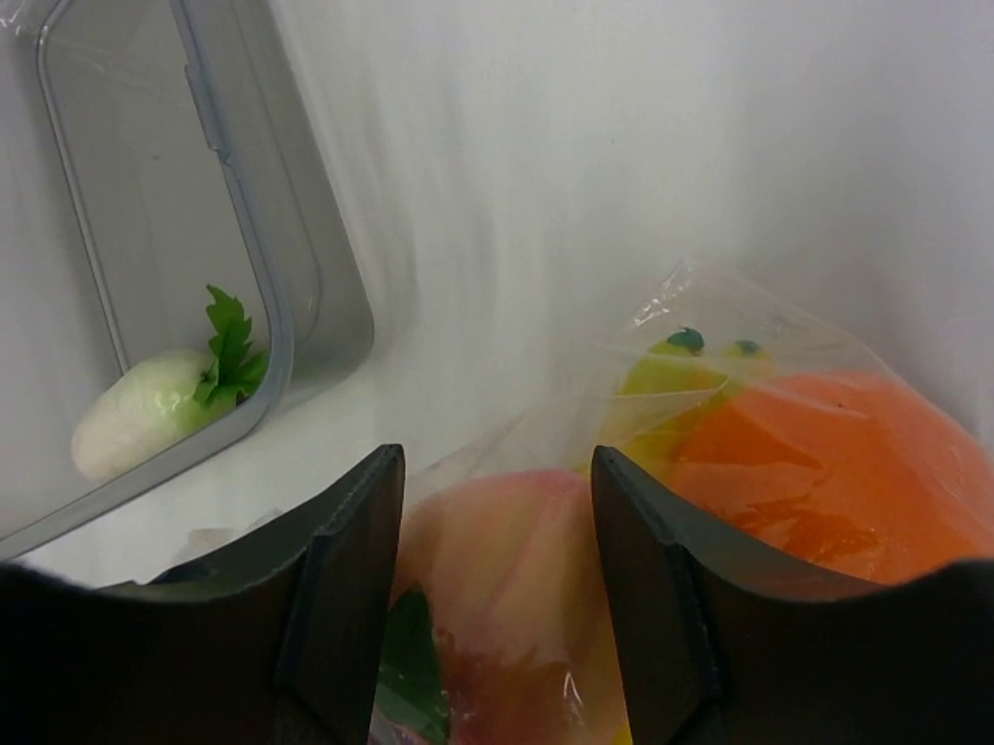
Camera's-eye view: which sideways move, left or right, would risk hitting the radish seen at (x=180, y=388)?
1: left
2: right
1
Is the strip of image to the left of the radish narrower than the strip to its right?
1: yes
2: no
1
